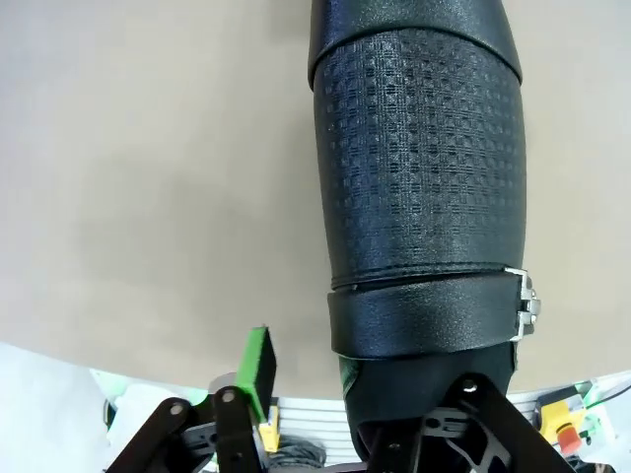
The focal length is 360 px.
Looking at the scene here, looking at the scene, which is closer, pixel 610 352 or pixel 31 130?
pixel 31 130

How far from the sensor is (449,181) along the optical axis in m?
0.10

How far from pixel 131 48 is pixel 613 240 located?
291 millimetres

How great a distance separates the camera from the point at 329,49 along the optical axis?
0.10 m

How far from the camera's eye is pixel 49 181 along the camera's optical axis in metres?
0.17

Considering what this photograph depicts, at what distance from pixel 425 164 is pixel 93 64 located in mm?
163

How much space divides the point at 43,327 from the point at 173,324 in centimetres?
14.5

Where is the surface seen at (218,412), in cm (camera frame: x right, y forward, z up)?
(-2.8, 9.5, -5.0)

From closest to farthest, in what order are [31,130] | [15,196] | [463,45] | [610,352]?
1. [463,45]
2. [31,130]
3. [15,196]
4. [610,352]

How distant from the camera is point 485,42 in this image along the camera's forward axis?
0.308 feet

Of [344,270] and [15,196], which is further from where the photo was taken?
[15,196]

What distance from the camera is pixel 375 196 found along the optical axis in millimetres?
104

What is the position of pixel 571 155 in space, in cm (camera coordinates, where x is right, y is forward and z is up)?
(13.3, 14.9, 4.5)

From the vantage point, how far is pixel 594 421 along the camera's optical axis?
44.1 centimetres

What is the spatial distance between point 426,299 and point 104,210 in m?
0.18

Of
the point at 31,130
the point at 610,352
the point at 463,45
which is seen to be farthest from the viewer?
the point at 610,352

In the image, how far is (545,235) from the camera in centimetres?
17.3

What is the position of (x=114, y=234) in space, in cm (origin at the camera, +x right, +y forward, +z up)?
(-11.9, 19.0, 0.5)

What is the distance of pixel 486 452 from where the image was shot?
7.9 centimetres

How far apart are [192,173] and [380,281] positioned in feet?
0.37

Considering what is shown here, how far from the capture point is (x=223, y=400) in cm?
10.0

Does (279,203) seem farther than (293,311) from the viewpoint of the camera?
No
